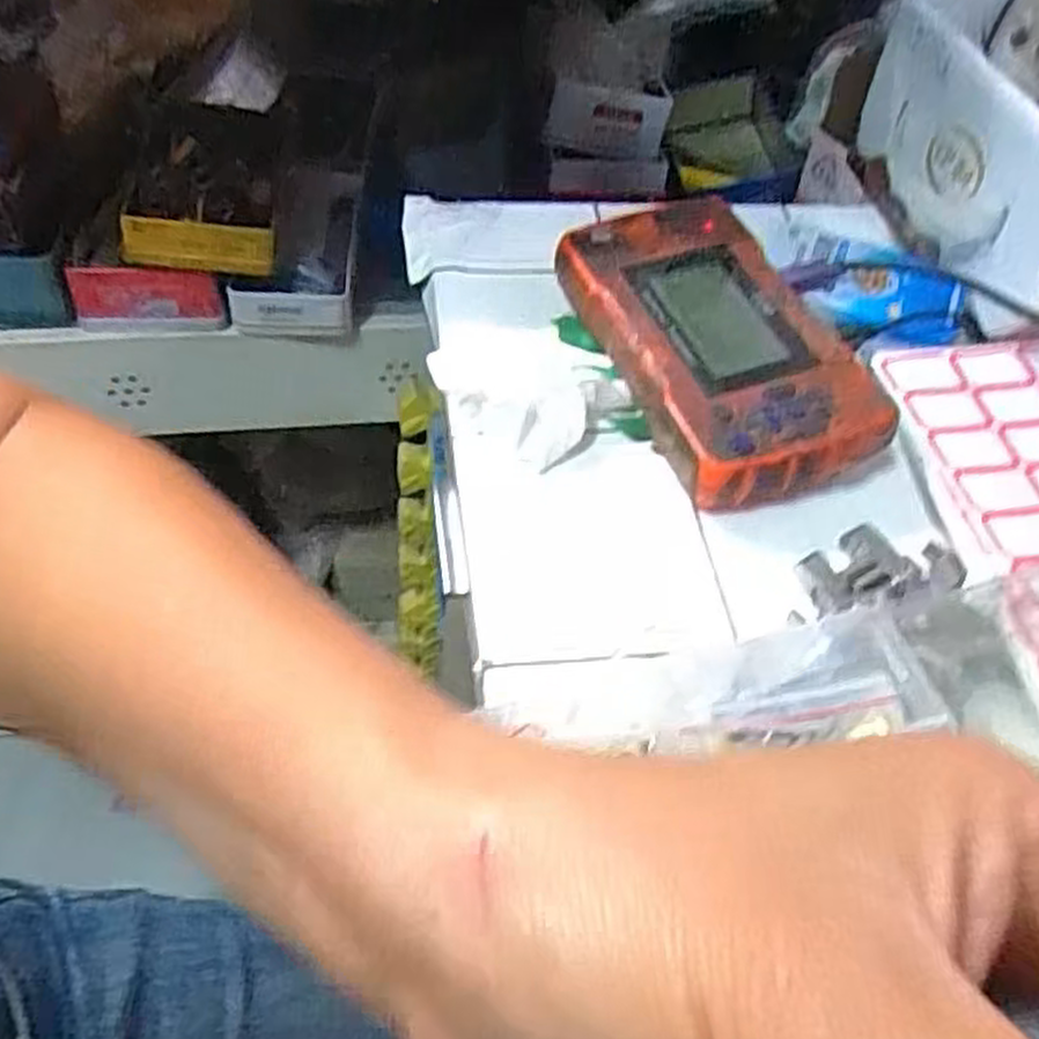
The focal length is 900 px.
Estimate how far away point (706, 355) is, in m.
0.408
